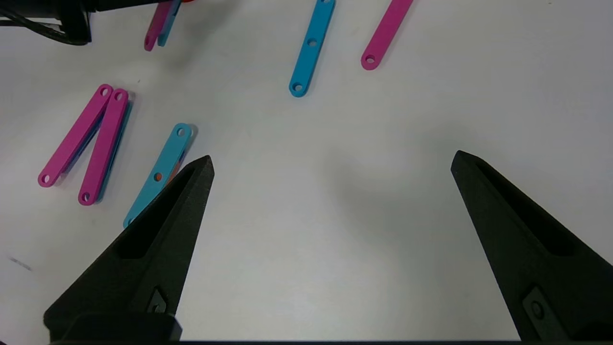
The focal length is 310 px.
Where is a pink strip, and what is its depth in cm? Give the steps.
Location: (118, 103)
Edge pixels: (85, 205), (122, 89)
Apparent size = sqrt((122 - 85)**2 + (205 - 89)**2) = 122 px
Actual size ~ 12.9 cm
Depth = focal length * actual size / apparent size = 310 * 12.9 / 122 = 32.8 cm
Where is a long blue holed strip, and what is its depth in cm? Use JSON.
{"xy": [320, 16], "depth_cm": 32.0}
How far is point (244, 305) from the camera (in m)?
0.281
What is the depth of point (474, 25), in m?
0.299
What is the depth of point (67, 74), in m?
0.368
